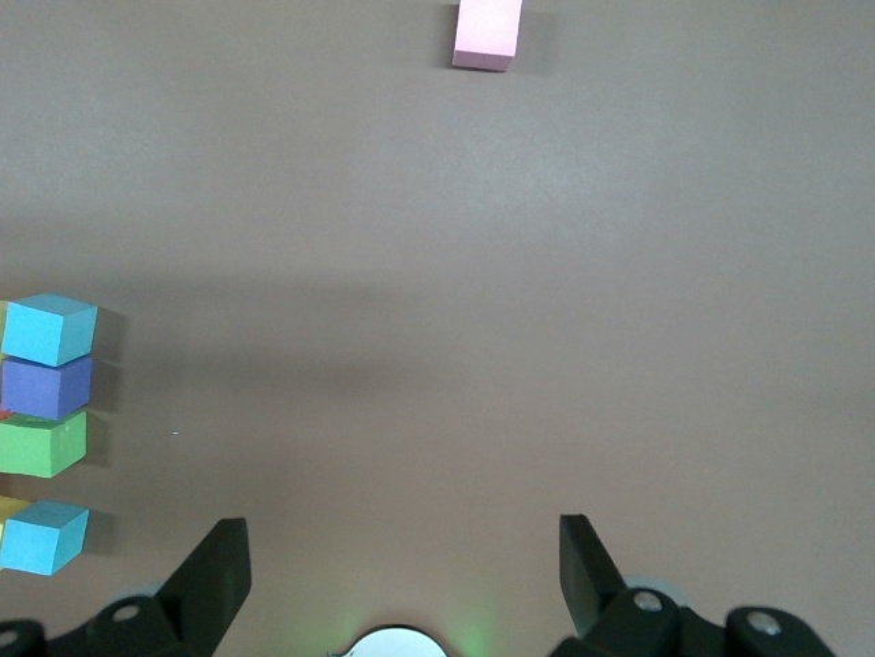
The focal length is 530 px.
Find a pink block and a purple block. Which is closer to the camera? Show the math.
Pink block: pixel (487, 30), depth: about 50.5 cm
Purple block: pixel (41, 390), depth: about 57.9 cm
Comparison: 50.5 < 57.9
Closer to the camera: pink block
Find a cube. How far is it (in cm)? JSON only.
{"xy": [49, 327], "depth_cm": 56.2}
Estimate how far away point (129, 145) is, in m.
0.583
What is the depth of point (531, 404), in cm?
65.0
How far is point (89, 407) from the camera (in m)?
0.648
